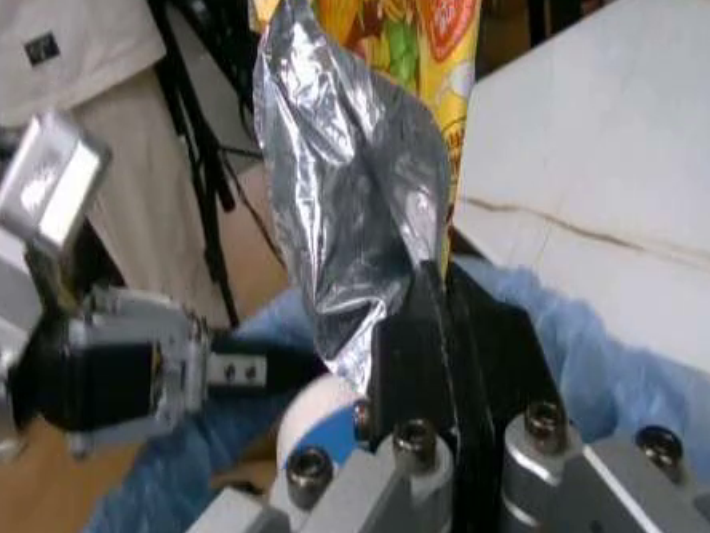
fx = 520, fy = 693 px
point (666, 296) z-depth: 0.324 metres
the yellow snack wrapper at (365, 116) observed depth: 0.132 metres
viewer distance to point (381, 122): 0.132 metres
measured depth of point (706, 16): 0.540 metres
